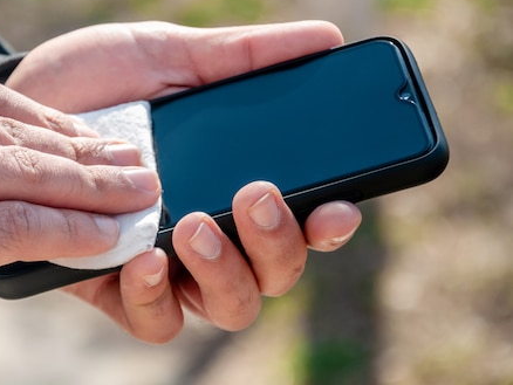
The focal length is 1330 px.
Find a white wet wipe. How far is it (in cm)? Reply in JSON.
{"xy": [129, 222], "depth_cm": 41.7}
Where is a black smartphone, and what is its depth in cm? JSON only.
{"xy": [281, 143], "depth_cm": 43.4}
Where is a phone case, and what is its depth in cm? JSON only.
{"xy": [298, 203], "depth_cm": 41.9}
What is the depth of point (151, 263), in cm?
41.6
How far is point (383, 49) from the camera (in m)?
0.447
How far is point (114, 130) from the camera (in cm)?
45.7
